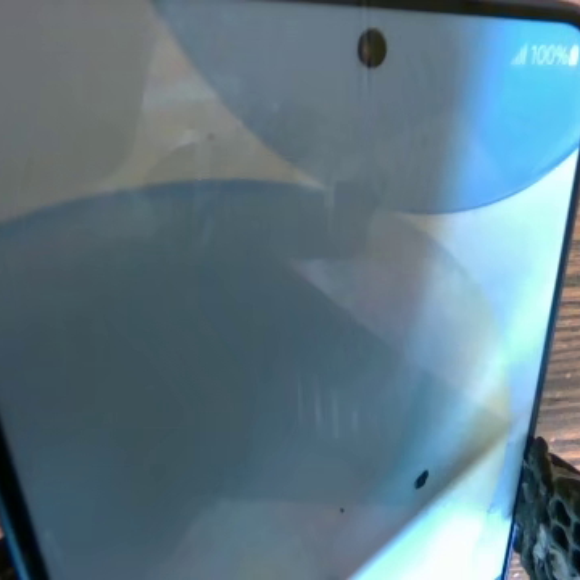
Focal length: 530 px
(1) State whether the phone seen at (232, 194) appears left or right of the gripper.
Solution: left
